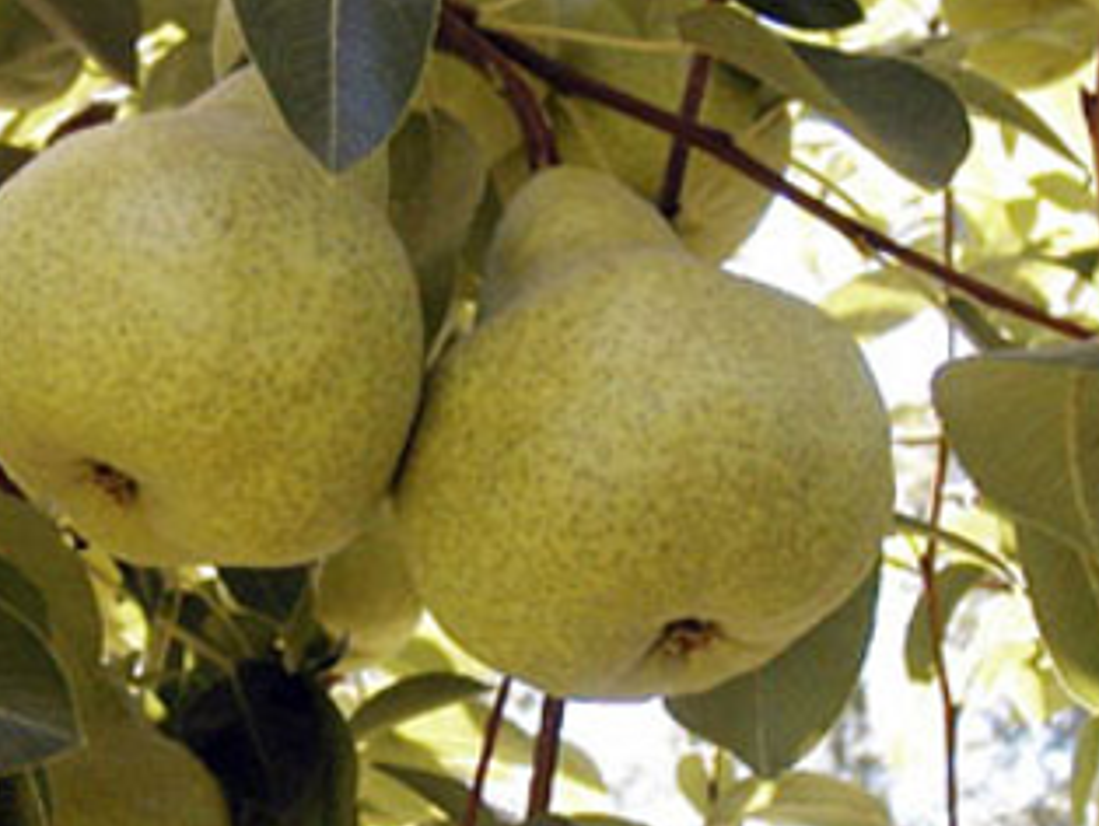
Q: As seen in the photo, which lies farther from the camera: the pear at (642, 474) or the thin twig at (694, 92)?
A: The thin twig
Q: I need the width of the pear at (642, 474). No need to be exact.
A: 8 cm
